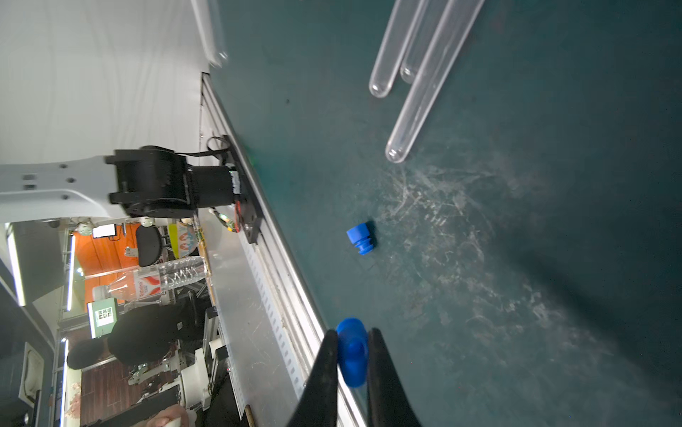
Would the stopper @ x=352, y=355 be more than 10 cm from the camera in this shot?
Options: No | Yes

No

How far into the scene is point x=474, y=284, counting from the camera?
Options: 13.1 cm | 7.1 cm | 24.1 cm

13.1 cm

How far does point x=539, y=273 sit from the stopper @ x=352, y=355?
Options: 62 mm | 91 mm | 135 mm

91 mm

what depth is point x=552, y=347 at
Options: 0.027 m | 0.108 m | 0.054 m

0.108 m

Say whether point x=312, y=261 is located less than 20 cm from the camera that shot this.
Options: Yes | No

No

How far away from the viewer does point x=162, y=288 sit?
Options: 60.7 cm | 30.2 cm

60.7 cm

